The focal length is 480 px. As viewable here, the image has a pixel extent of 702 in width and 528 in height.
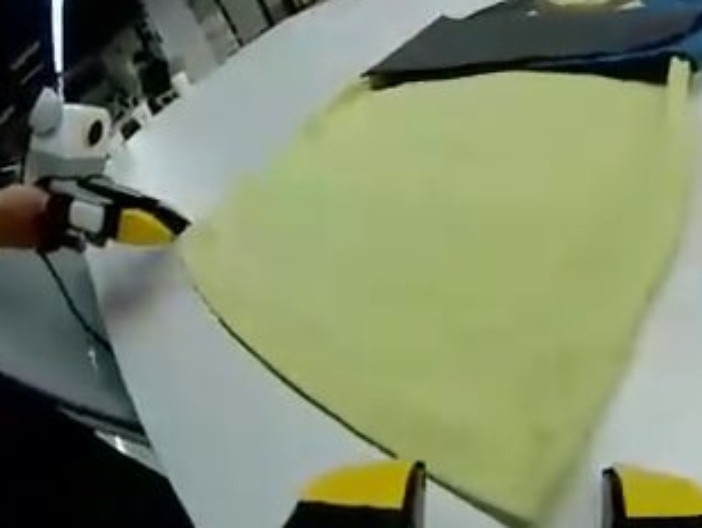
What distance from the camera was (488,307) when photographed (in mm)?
168

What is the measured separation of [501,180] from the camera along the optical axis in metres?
0.220

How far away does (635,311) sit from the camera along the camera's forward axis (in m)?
0.130

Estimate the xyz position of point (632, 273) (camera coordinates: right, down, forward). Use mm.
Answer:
(93, 4, 140)

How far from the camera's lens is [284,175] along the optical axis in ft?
1.230

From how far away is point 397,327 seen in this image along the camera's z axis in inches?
7.38

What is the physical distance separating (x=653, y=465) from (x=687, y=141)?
0.142 meters

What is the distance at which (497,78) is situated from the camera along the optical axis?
1.028ft

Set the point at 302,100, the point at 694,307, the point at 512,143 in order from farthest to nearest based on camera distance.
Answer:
the point at 302,100
the point at 512,143
the point at 694,307

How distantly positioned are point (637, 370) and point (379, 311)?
10.8 cm

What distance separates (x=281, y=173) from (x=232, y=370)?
0.197 metres

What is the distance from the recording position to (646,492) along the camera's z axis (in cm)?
7.5

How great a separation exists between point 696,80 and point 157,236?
1.307 feet

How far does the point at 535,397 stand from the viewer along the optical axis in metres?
0.132

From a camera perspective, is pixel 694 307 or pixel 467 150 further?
pixel 467 150

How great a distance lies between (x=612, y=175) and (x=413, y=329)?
0.351 ft

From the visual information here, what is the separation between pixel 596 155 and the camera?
0.195 m

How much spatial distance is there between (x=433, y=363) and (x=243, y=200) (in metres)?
0.266

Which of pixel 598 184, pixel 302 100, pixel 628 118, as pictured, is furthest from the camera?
pixel 302 100

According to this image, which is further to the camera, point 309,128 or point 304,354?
point 309,128

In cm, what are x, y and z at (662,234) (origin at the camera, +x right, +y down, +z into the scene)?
(10.9, -1.0, 14.3)

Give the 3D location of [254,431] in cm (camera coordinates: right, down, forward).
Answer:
(-4.4, 6.9, 19.1)

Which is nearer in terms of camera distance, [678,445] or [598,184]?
[678,445]
